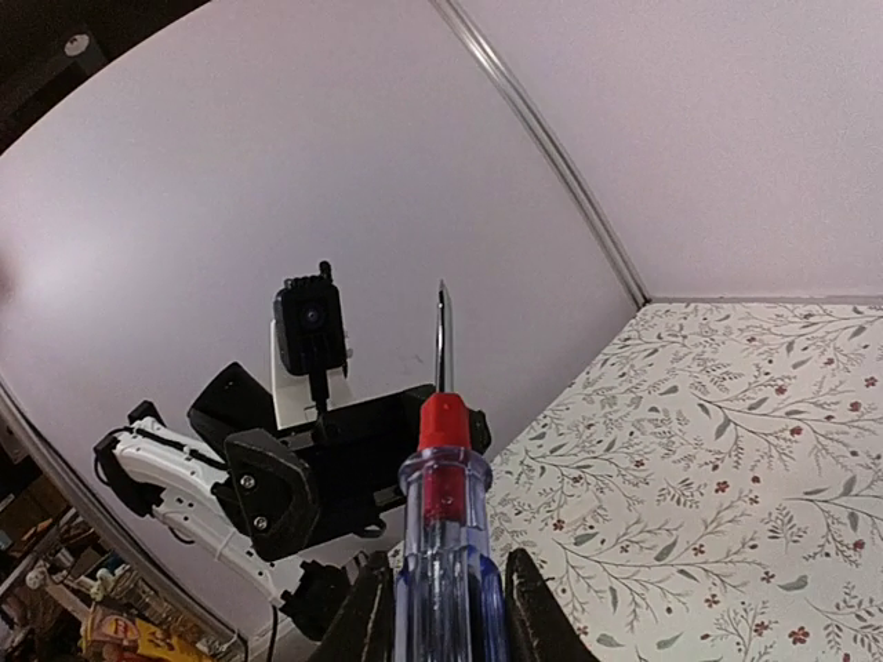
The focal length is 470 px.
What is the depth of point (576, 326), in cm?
87.8
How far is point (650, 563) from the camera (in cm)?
40.6
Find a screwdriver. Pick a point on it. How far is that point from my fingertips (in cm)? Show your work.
Where the fingertips would meet: at (449, 569), depth ≈ 9.3 cm
Screwdriver: at (449, 586), depth ≈ 7.6 cm
Forward = object depth - fingertip depth = 7.6 - 9.3 = -1.7 cm
Right of the fingertips ≈ 0.0 cm
Down from the fingertips ≈ -0.6 cm
Distance = sqrt(forward^2 + right^2 + down^2) = sqrt((-1.7)^2 + 0.0^2 + (-0.6)^2) = 1.8 cm
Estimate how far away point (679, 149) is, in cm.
61.1
